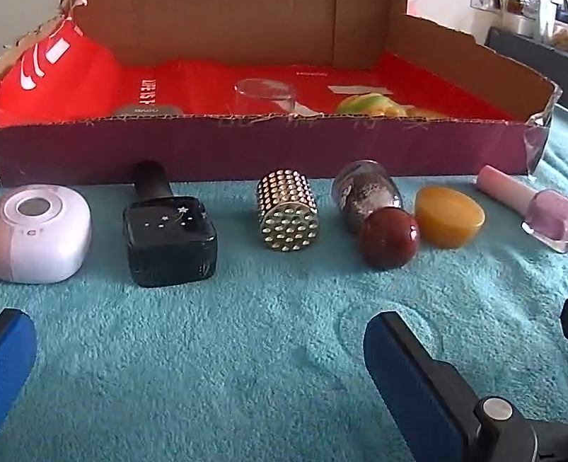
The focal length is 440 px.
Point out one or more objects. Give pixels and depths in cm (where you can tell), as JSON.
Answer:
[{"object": "yellow-green toy", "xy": [367, 105]}, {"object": "cardboard box", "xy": [257, 158], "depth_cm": 22.5}, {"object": "clear cup", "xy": [264, 94]}]

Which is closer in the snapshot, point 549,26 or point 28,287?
point 28,287

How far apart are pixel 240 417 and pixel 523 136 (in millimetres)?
251

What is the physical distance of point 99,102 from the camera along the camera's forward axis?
296mm

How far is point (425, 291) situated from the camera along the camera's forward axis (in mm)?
175

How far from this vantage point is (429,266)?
18.9 cm

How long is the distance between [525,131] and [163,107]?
0.24 metres

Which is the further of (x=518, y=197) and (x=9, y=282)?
(x=518, y=197)

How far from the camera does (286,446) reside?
0.11 metres

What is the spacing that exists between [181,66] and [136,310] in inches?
12.70

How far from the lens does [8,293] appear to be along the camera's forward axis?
14.0cm

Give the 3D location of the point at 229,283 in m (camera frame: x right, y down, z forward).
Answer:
(-0.021, 0.020, 0.166)

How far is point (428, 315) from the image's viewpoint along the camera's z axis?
16.3cm

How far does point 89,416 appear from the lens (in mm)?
107

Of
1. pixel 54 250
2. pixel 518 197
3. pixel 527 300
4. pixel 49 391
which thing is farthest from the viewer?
pixel 518 197

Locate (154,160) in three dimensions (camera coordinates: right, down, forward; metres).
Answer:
(-0.065, -0.035, 0.211)

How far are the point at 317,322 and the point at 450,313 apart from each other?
2.22 inches

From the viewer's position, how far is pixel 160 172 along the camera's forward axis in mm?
207
